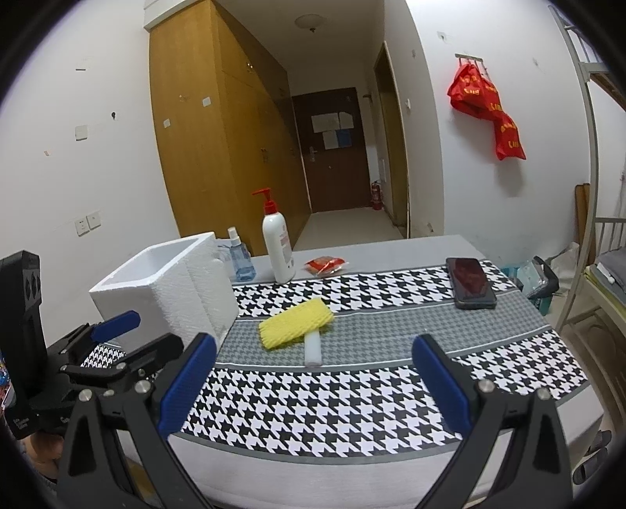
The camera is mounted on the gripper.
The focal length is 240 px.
distance camera the spot at pixel [396, 193]
(a) 301.5 inches
(b) 105.8 inches
(c) 509.0 inches
(d) 178.6 inches
b
Distance of the spot at pixel [290, 298] from the lens?
(a) 10.2 inches
(b) 5.9 inches
(c) 3.4 inches
(d) 17.9 inches
d
Say the depth of the spot at pixel [382, 360].
(a) 20.3 inches
(b) 3.3 inches
(c) 11.1 inches
(d) 6.1 inches
c
What is the distance between the camera and the spot at pixel [266, 336]?
(a) 6.3 inches
(b) 13.3 inches
b
Is the distance from the camera to the spot at pixel [118, 230] greater than the distance to the spot at pixel [298, 240]?
(a) Yes
(b) No
b
